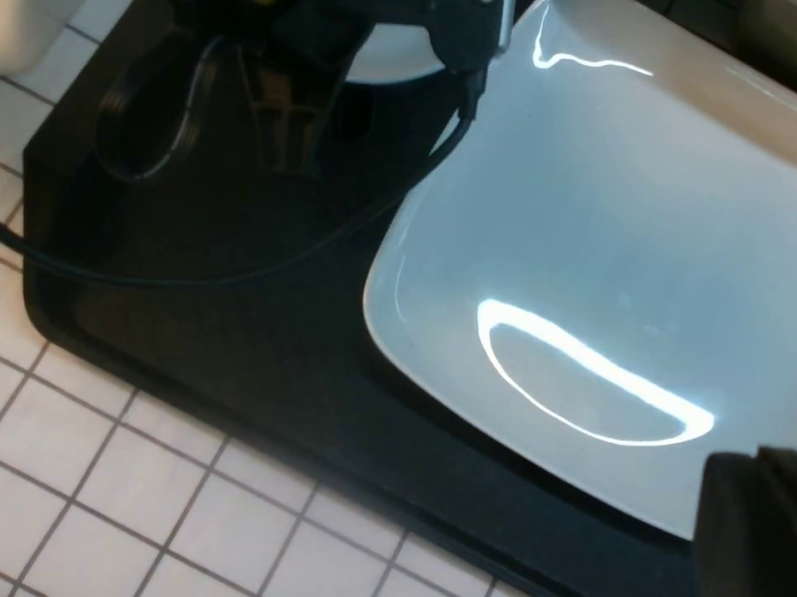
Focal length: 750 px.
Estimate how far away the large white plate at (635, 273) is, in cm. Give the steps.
True size ≈ 24.4 cm
Edge pixels: (536, 463), (760, 74)
Apparent size = √((760 - 536)² + (463 - 74)²) = 449 px
Depth = focal length · true size / apparent size = 750 · 24.4 / 449 = 40.8 cm
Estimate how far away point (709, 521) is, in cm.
10.4
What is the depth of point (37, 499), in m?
0.346
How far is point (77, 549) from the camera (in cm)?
34.4
